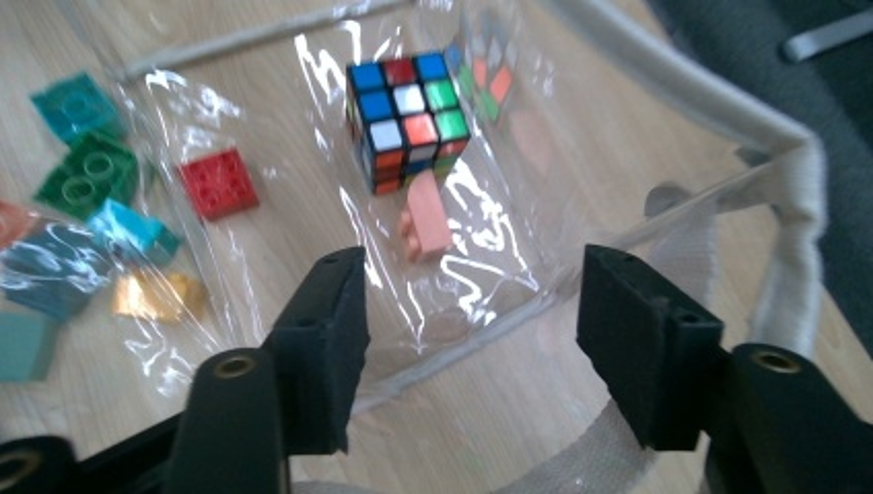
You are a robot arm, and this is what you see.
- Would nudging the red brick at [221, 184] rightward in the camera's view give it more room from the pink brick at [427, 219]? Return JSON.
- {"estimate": "no"}
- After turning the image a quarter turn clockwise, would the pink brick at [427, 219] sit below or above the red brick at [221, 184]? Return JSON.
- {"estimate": "below"}
